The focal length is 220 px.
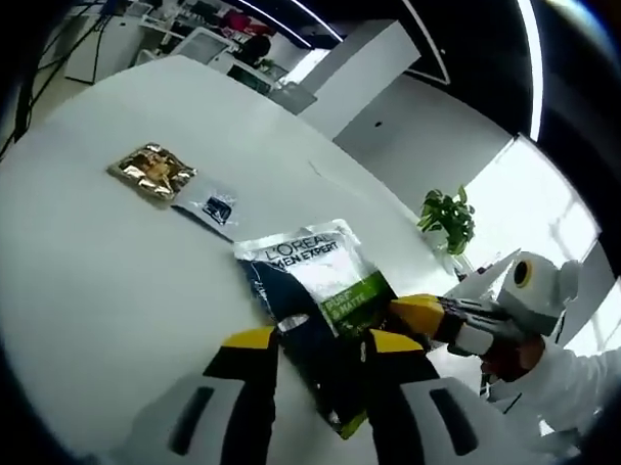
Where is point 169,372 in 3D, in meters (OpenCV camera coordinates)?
(-0.065, 0.062, 0.066)

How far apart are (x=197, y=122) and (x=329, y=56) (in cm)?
308.5

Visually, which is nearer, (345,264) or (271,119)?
(345,264)

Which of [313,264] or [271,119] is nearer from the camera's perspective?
[313,264]

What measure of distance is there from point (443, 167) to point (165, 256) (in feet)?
9.659

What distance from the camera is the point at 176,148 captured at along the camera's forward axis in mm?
172

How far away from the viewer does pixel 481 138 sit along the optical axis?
1953 millimetres

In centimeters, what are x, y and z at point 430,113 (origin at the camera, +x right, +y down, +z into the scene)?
(174.3, -177.1, 249.1)

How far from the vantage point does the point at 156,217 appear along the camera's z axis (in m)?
0.116

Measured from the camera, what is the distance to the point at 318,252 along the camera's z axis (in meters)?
0.172

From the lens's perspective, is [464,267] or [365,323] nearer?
[365,323]

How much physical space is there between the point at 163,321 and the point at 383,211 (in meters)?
0.655

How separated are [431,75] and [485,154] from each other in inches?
67.05

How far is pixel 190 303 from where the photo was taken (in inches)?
3.93

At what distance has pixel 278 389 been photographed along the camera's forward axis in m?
0.096

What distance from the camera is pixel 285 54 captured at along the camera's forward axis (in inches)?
144.34

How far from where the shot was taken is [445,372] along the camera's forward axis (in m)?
0.227

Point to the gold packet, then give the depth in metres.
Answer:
[151,170], 0.132 metres
